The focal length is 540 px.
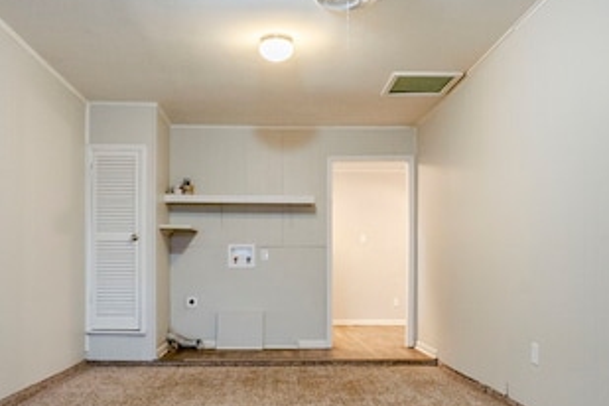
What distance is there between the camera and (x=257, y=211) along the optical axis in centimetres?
568

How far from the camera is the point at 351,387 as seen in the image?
380cm

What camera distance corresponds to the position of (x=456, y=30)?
11.5 feet

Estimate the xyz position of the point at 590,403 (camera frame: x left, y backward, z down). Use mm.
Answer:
(-1314, -2433, 932)

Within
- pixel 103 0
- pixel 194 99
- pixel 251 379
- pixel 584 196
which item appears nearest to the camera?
pixel 584 196

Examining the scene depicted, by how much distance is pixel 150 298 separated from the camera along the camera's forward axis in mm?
4652

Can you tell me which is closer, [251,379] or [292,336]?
[251,379]

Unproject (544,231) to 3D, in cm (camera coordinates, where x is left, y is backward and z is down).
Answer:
(-129, -295, 17)

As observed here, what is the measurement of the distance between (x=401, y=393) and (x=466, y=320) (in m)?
0.84

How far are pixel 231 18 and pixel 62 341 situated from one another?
2719 millimetres

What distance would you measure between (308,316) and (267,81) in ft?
8.14

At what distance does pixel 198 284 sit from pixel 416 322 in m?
2.30

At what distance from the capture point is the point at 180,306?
5.47m

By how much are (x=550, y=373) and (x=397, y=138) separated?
3355 millimetres

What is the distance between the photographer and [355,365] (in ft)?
15.4

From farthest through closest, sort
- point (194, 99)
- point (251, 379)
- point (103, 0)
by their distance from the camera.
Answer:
point (194, 99), point (251, 379), point (103, 0)

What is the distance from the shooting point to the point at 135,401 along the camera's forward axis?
10.8 feet

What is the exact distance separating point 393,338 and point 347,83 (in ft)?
10.8

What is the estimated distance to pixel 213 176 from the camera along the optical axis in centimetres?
563

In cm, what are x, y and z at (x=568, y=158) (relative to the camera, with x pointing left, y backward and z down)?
(-130, -276, -20)

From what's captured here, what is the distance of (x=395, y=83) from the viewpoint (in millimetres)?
4452

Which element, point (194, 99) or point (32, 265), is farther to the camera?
point (194, 99)

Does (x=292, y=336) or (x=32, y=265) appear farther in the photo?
(x=292, y=336)
